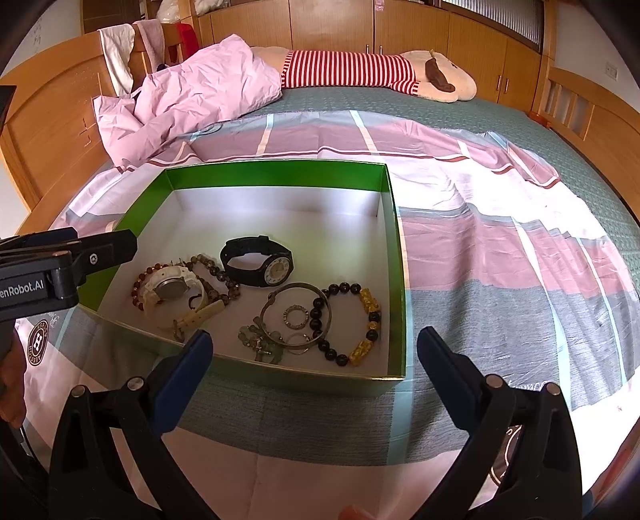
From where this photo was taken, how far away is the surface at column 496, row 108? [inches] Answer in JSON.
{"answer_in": 30.6}
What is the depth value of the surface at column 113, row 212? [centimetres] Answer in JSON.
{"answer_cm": 34.2}
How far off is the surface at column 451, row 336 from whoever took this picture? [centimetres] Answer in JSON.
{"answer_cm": 18.3}
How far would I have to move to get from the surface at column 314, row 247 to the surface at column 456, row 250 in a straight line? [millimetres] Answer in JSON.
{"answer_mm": 160}
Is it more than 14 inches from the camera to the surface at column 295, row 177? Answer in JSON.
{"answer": false}
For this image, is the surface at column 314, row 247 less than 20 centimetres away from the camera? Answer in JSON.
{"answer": false}
